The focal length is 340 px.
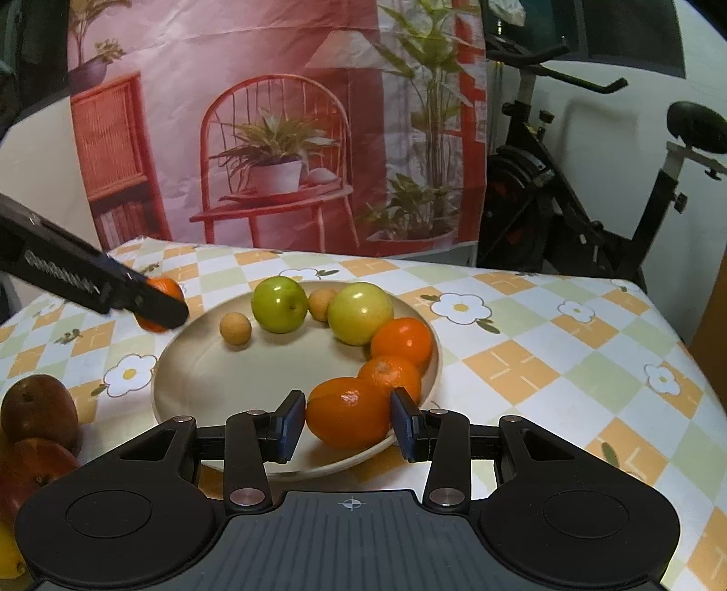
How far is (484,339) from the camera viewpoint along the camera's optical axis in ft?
0.843

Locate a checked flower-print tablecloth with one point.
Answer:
(545, 355)

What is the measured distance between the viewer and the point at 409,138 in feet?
2.993

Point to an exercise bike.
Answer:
(568, 233)

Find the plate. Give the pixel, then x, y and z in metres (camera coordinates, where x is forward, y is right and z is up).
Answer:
[227, 386], at (0.225, -0.085, -0.048)

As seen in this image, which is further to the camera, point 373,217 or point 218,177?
point 373,217

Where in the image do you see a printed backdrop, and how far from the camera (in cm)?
(273,137), 77.8 cm

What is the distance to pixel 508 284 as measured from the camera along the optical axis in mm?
336

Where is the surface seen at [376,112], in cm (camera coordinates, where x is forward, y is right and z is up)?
(83.7, 8.1, 58.5)

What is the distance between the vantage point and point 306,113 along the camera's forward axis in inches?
30.54

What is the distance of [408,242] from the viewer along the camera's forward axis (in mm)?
1095

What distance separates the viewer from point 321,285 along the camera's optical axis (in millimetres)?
298

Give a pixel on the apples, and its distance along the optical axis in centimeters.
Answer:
(281, 304), 25.5 centimeters

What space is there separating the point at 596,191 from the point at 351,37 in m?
1.000

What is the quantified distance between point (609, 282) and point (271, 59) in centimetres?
87.2

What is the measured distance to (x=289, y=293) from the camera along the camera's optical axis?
10.11 inches

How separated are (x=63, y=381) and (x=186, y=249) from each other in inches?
12.30

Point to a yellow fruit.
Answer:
(7, 553)

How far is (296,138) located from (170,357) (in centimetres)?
76.6

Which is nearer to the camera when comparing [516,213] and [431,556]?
[431,556]

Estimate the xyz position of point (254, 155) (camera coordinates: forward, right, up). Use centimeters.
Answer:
(78.7, -24.4, 42.2)

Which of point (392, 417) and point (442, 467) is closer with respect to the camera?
point (442, 467)

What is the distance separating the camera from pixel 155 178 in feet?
2.329
